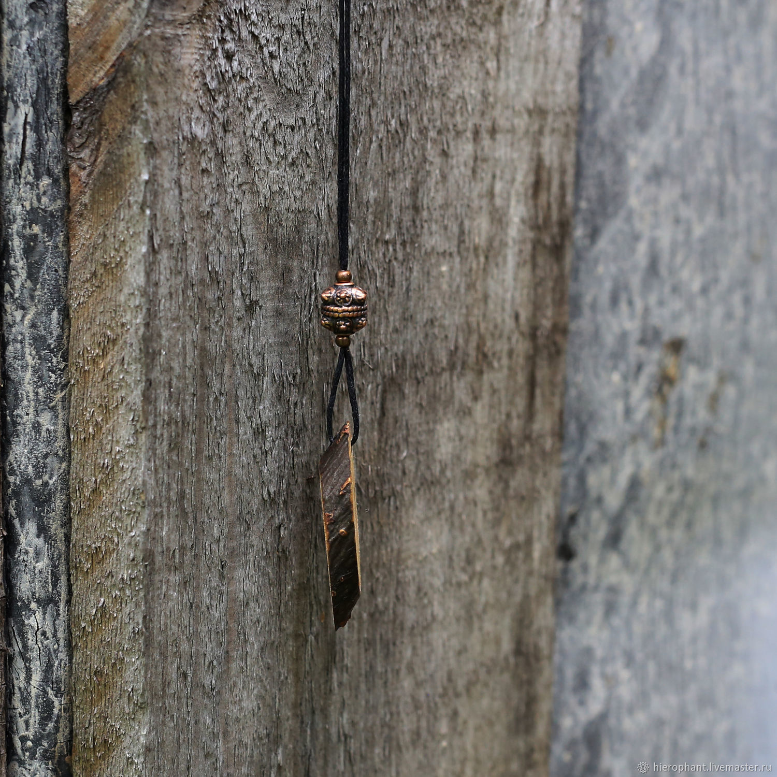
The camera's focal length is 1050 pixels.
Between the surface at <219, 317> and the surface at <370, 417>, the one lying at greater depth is the surface at <370, 417>.
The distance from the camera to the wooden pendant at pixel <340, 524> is 265 mm.
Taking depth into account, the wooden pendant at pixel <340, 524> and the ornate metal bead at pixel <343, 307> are 55 mm apart.
